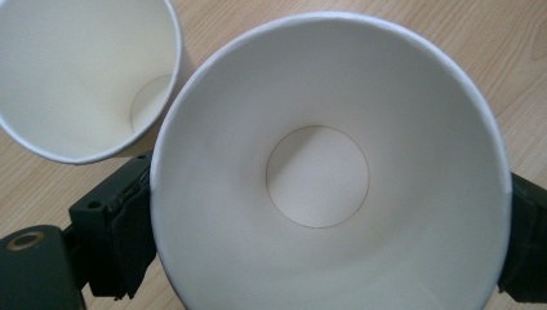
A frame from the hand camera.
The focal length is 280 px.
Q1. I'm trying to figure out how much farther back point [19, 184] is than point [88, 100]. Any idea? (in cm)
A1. 4.1

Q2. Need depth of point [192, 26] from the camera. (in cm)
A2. 19.4

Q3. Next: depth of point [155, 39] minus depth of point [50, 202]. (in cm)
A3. -3.3

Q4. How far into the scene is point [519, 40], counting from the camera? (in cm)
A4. 18.9

